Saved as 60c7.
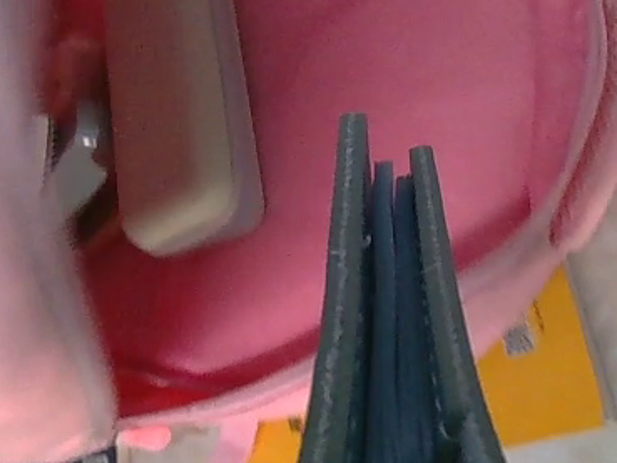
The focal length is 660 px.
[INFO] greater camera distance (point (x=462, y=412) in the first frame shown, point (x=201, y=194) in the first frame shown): Point (x=201, y=194) in the first frame shown
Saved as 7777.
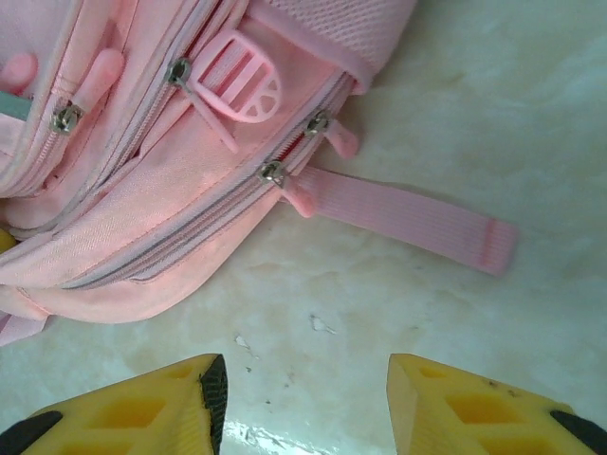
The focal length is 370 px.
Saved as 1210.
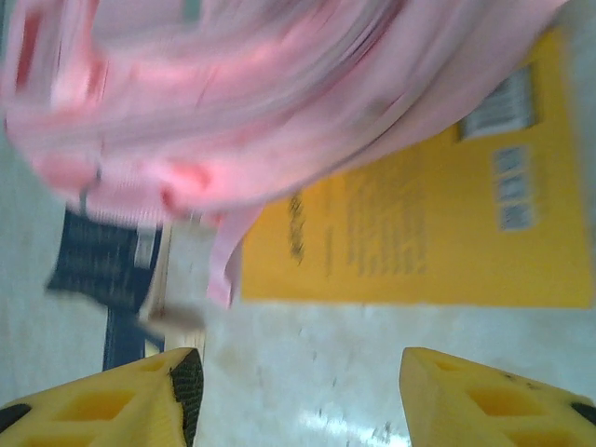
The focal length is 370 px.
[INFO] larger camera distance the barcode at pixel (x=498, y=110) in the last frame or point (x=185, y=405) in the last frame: The barcode at pixel (x=498, y=110) in the last frame
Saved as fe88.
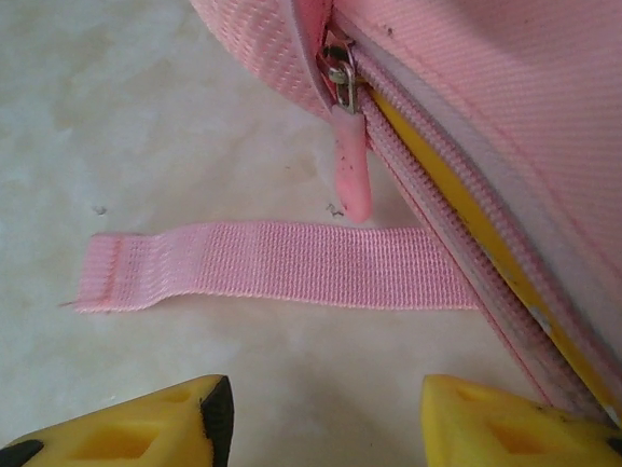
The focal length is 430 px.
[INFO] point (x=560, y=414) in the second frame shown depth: 6 cm
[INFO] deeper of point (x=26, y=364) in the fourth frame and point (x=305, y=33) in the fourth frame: Point (x=26, y=364) in the fourth frame
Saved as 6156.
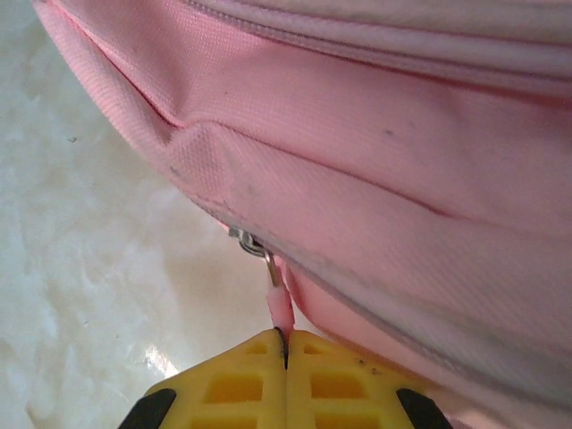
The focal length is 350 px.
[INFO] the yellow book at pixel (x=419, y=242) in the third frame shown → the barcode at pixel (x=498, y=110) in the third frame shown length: 8 cm
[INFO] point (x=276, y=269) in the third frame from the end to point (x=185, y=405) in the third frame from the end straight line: 18 cm
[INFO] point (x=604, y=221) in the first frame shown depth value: 29 cm
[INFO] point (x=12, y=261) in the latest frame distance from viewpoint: 16 cm
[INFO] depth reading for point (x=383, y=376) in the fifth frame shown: 7 cm
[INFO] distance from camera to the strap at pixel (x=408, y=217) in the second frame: 20 cm
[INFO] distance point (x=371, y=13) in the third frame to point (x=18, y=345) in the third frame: 58 cm
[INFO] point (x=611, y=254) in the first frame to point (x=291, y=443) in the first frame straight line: 19 cm
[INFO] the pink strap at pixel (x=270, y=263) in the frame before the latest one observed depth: 13 cm
